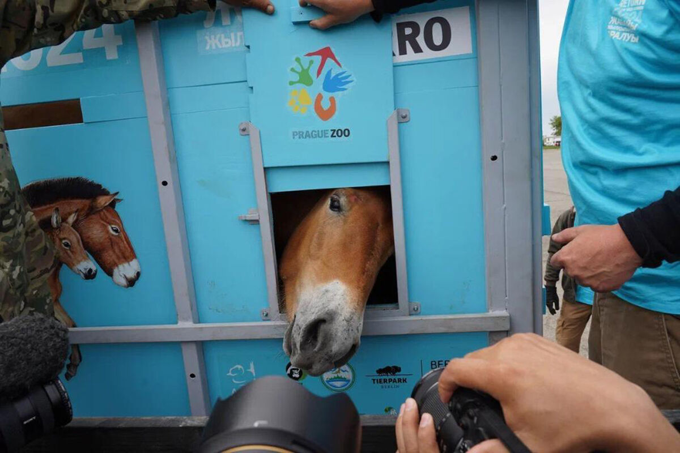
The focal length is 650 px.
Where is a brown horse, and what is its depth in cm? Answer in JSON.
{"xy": [333, 274], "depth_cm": 147.1}
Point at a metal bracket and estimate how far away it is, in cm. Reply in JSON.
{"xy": [399, 210], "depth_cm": 149.3}
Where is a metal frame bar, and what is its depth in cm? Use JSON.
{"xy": [280, 329], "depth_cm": 157.8}
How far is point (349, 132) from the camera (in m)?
1.462
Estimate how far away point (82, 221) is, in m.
1.619
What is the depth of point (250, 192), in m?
1.530
